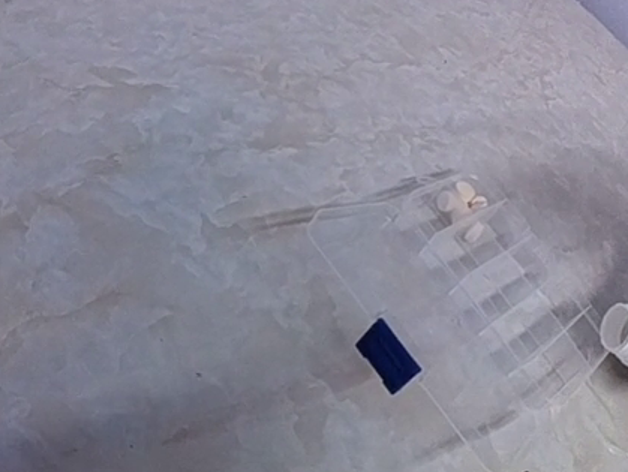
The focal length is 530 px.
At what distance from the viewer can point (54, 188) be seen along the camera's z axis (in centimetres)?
22.6

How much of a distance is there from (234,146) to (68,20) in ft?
0.503

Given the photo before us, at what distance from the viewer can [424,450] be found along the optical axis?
205 millimetres

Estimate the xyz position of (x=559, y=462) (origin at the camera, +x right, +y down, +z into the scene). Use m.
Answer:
(0.119, 0.106, 0.218)

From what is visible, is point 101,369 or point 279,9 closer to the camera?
point 101,369

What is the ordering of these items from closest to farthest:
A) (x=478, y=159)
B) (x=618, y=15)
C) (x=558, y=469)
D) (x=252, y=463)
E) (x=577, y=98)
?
1. (x=252, y=463)
2. (x=558, y=469)
3. (x=478, y=159)
4. (x=577, y=98)
5. (x=618, y=15)

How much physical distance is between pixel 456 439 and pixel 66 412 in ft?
0.521

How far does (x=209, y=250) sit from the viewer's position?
231 millimetres

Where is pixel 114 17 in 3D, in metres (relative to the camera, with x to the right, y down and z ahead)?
(-0.130, -0.147, 0.315)

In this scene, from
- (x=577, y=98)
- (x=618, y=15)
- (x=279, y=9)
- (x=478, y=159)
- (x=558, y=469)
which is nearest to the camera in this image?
(x=558, y=469)

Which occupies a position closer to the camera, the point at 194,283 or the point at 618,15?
the point at 194,283

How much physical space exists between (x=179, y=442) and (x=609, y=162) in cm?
39.0

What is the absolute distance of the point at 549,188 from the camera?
0.340m

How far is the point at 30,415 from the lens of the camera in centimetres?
16.6

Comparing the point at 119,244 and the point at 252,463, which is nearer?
the point at 252,463

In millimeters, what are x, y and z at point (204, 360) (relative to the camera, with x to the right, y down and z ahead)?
(-43, 49, 201)

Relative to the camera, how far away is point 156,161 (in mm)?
253

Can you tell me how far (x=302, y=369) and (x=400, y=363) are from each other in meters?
0.044

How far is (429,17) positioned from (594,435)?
1.193ft

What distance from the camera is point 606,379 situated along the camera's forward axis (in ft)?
0.842

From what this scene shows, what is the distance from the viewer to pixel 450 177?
1.023 feet

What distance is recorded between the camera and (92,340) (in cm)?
19.1

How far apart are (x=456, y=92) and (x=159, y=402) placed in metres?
0.300
